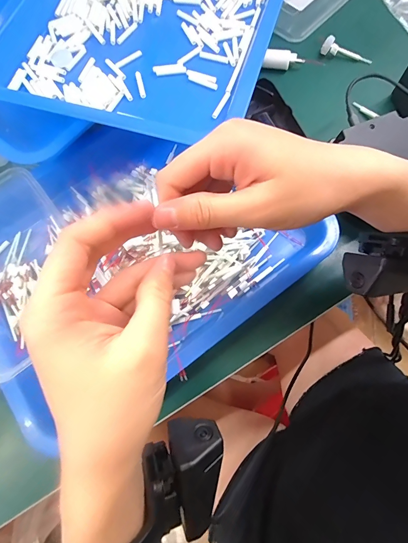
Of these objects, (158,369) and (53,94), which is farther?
(53,94)

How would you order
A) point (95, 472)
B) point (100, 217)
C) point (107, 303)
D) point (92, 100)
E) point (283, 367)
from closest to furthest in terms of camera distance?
point (95, 472) < point (100, 217) < point (107, 303) < point (92, 100) < point (283, 367)

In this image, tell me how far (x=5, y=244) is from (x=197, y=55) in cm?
28.3

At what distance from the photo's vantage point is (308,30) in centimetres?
42.9

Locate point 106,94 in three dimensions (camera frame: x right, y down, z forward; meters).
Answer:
(-0.095, -0.173, 0.301)

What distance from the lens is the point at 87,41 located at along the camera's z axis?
0.323 meters

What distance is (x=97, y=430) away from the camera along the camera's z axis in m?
0.131

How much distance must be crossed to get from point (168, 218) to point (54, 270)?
6.2cm

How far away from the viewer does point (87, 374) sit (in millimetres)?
133

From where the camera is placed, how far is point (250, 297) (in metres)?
0.308

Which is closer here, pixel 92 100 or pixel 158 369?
pixel 158 369

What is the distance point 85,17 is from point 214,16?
13.8 centimetres

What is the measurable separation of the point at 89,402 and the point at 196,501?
0.355 feet

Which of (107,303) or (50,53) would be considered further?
(50,53)

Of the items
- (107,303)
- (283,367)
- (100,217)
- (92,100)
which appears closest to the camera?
(100,217)

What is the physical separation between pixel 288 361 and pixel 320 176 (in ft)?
1.567

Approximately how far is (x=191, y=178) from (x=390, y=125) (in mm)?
239

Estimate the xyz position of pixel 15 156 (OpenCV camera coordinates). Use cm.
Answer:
(-17.6, -10.8, 29.3)

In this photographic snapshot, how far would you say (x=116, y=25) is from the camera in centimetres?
32.9

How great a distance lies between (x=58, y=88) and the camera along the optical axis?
1.015 feet

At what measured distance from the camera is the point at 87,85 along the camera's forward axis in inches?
12.07

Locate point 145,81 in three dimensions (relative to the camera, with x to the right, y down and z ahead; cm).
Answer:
(-5.8, -19.0, 30.8)

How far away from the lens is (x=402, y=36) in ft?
1.259
